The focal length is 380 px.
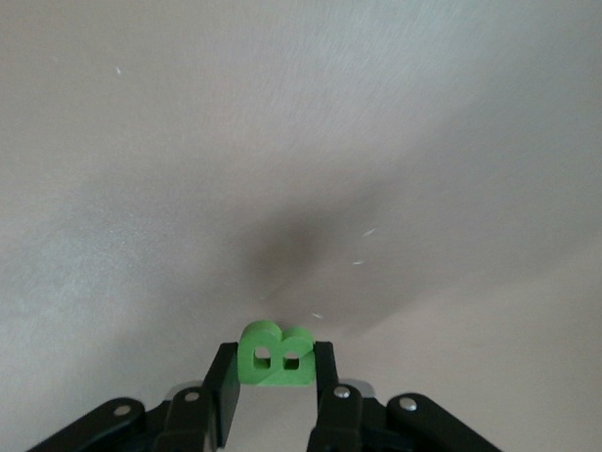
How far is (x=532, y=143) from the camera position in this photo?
0.547ft

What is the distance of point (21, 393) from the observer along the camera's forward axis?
0.186m

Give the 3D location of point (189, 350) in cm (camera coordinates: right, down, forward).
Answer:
(-5.5, 6.1, 18.4)

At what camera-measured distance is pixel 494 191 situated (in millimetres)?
171

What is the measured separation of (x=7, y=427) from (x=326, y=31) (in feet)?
0.800

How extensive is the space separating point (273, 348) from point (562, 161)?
0.152 meters

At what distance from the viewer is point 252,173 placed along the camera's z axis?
16.6 centimetres

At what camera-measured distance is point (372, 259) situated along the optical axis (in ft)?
0.578

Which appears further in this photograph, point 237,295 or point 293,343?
point 237,295

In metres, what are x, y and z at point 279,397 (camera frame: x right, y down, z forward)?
(-0.011, 0.087, 0.191)

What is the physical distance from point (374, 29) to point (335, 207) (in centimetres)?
7.6

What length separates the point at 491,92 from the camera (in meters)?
0.161

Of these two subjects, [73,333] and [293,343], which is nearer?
[293,343]

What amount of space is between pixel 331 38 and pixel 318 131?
38mm

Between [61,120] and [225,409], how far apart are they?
5.27 inches

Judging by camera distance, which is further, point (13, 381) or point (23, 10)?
point (13, 381)

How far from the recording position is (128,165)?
0.163 metres

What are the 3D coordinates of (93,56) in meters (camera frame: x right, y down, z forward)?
(-0.085, -0.069, 0.152)

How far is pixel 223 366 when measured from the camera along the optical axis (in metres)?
0.136

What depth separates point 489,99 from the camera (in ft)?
0.531

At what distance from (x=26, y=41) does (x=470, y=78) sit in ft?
0.600
